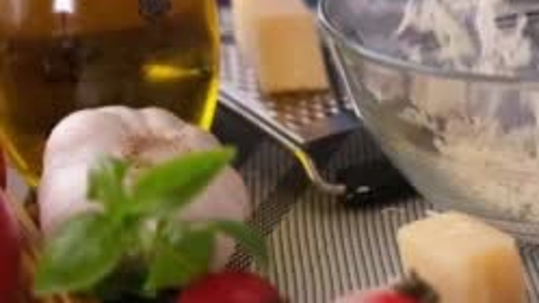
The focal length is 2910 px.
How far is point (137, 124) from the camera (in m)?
0.917
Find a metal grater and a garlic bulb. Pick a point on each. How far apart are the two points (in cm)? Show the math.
Metal grater: pixel (282, 109), depth ≈ 103.5 cm
Garlic bulb: pixel (139, 154), depth ≈ 90.4 cm
Gap across the image ≈ 2.8 cm
Depth gap = 103.5 - 90.4 = 13.1 cm
Straight-line distance = √(gap across the image² + depth gap²) = √(2.8² + 13.1²) = 13.4 cm
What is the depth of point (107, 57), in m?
0.951
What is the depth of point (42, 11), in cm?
94.5
